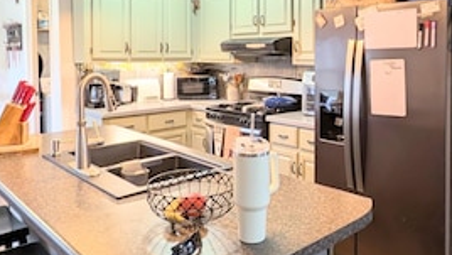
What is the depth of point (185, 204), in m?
1.413
